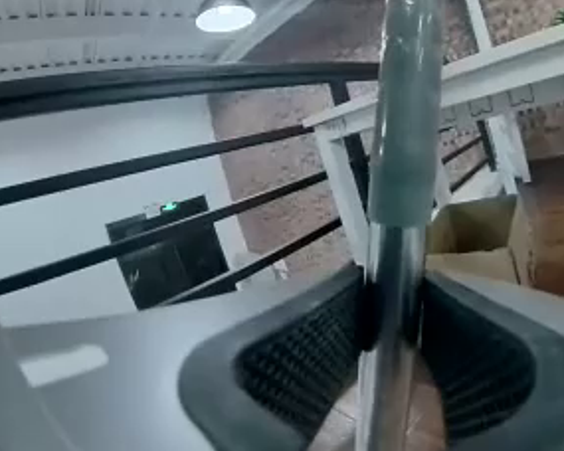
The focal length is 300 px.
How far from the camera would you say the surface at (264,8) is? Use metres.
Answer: 3.42 m
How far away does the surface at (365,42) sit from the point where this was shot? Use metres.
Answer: 2.44 m
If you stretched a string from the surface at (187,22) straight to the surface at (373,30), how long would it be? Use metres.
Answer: 2.93 m
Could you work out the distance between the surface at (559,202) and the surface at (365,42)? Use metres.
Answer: 2.27 m
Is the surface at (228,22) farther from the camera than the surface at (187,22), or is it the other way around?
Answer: The surface at (187,22)
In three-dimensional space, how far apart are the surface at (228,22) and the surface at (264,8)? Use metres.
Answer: 1.63 m
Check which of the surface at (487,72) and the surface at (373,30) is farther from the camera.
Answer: The surface at (373,30)
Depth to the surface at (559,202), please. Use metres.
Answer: 1.12 m
